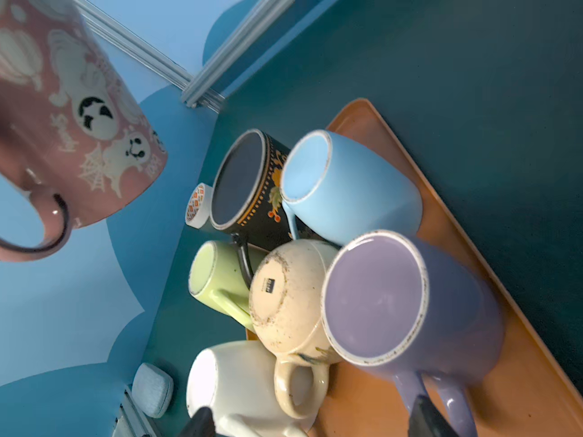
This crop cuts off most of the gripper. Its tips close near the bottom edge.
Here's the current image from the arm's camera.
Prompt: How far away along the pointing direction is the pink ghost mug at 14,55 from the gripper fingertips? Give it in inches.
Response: 4.0 inches

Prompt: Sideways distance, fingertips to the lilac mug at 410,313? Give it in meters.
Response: 0.057 meters right

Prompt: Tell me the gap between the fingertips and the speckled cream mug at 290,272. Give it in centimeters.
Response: 13.8 centimeters

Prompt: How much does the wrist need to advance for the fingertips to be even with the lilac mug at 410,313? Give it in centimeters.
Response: 5.7 centimeters

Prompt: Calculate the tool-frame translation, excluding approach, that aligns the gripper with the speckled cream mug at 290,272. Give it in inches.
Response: 0.1 inches left; 1.3 inches down

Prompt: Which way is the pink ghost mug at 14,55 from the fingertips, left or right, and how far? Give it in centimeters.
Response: 12.9 centimeters left

